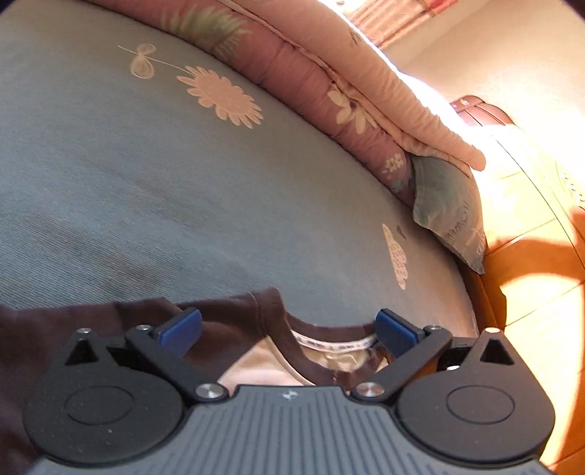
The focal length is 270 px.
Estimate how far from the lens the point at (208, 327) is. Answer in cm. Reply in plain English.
The point at (208, 327) sits 17.4 centimeters from the camera.

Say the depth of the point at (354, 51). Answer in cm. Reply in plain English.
The depth of the point at (354, 51) is 42.9 centimeters.

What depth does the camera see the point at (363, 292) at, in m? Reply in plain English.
The point at (363, 292) is at a depth of 0.329 meters.

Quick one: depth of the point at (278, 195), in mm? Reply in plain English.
The z-distance from the camera to the point at (278, 195) is 313 millimeters.

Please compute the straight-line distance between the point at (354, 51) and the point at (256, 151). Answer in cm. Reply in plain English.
The point at (256, 151) lies at a distance from the point at (354, 51) of about 33.1 centimeters.

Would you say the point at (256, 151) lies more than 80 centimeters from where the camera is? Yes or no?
No

